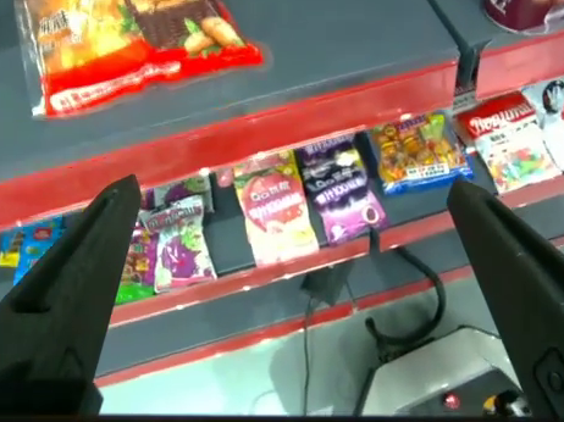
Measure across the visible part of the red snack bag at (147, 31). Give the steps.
Real span: about 15.9 cm
Edges: (25, 52), (229, 18)
Apparent span = sqrt((229 - 25)^2 + (52 - 18)^2) = 207 px
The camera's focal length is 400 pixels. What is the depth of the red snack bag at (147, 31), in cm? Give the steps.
Distance from the camera = focal length * real span / apparent span = 400 * 15.9 / 207 = 30.7 cm
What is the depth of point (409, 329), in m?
1.08
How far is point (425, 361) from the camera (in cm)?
90.8
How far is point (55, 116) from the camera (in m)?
0.31
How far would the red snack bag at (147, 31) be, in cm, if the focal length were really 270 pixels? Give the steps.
Distance from the camera = focal length * real span / apparent span = 270 * 15.9 / 207 = 20.7 cm
